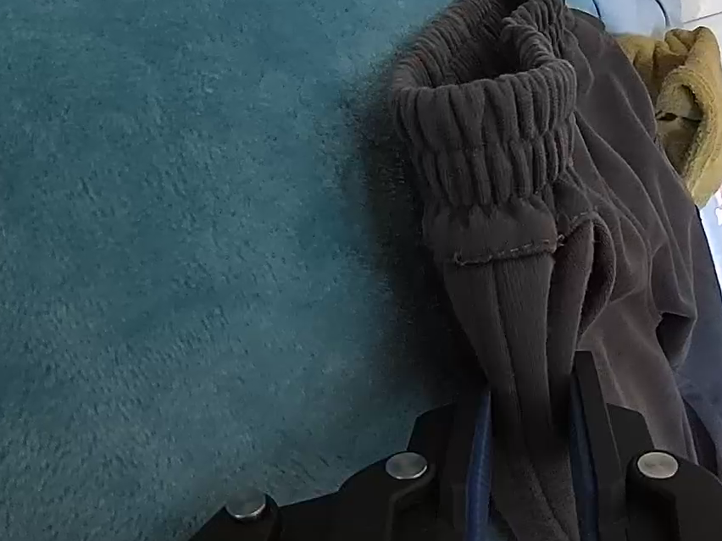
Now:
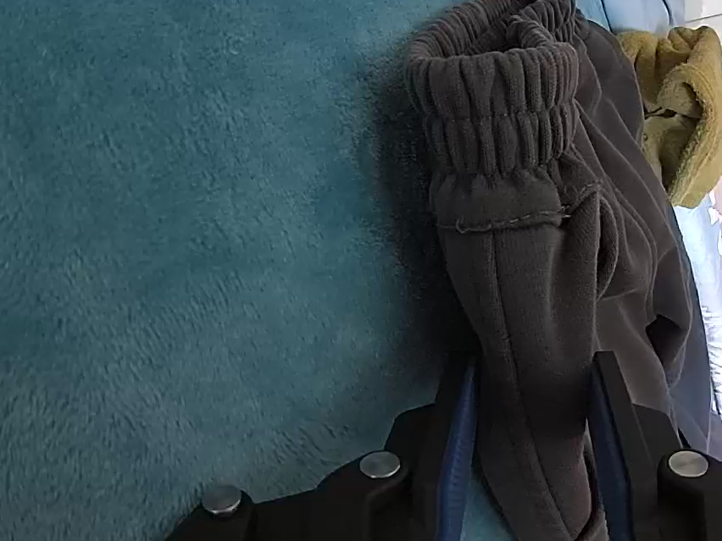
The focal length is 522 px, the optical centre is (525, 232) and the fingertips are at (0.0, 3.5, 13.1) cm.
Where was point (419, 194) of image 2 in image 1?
[407, 217]
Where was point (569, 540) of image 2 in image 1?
out of view
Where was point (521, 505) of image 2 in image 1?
[528, 531]
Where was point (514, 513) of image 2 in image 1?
[522, 535]
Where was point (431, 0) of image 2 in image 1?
[415, 18]
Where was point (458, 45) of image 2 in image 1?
[441, 63]
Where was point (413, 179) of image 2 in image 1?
[401, 202]
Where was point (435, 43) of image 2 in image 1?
[420, 64]
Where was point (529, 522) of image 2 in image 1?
out of view
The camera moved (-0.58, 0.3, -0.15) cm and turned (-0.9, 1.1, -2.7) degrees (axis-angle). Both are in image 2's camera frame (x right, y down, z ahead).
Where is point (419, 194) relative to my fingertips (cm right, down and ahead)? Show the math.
Same point in image 1: (407, 217)
Lens distortion: small
With the camera's turn undone = (407, 217) rotated by (0.9, -1.1, 2.7) degrees = (397, 203)
Shift in x = 397 - 419 = -22 px
Pixels from centre = 397 - 525 = -128 px
Depth = (focal length * move right - pixels from centre * move ahead) / shift = (522 * (-0.58) - (-128) * (-0.15)) / (-22) = (-302.76 - 19.2) / (-22) = -321.96 / (-22) = 14.6 cm
Right of the camera = (x - centre x) * depth / focal length = (419 - 525) * 14.6 / 522 = -3.0 cm
Down from the camera = (y - centre y) * depth / focal length = (194 - 232) * 14.6 / 522 = -1.1 cm
From the fingertips = (right, down, depth) - fingertips = (-3.0, -1.1, 14.6) - (0.0, 3.5, 13.1) = (-3.0, -4.6, 1.5) cm
If I closed now, would that point be between the fingertips? no
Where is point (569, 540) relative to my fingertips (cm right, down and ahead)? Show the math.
Same point in image 1: out of view, so can't triangulate
Depth by eye ≈ 14.9 cm
Right of the camera ≈ 1.4 cm
Down from the camera ≈ 10.1 cm
From the fingertips = (right, down, depth) - fingertips = (1.4, 10.1, 14.9) - (0.0, 3.5, 13.1) = (1.4, 6.6, 1.8) cm
If I closed now, would that point be between the fingertips? no
